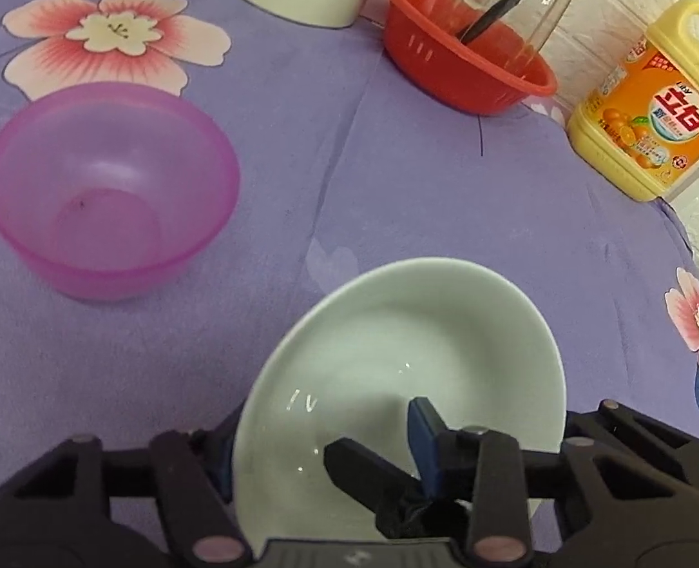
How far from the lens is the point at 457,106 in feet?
1.253

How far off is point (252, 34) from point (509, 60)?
8.63 inches

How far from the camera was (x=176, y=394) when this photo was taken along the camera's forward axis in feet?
0.549

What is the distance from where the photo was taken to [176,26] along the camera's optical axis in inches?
11.23

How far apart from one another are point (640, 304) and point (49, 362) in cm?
41.5

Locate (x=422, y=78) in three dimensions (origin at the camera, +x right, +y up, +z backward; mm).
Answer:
(60, 169, -369)

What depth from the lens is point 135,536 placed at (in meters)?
0.057

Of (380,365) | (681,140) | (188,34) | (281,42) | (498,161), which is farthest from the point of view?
(681,140)

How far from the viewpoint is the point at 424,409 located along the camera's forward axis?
136mm

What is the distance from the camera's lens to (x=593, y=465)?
81mm

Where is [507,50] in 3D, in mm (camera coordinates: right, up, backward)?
(136, 204, -368)

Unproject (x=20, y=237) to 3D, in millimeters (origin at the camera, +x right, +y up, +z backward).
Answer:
(-118, 17, -143)

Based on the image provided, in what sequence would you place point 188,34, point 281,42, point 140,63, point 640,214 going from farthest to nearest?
point 640,214, point 281,42, point 188,34, point 140,63

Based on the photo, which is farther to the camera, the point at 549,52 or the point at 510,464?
the point at 549,52

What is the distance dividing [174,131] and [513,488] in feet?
0.601

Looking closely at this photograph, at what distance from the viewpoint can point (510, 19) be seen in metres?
0.347

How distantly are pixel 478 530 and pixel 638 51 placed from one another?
1.670ft

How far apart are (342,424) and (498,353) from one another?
0.189 ft

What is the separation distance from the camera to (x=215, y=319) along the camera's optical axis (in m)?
0.191

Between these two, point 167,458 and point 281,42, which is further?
point 281,42

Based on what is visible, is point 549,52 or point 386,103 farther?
point 549,52

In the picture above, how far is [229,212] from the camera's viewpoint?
168 millimetres

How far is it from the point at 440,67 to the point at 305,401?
30.3 cm
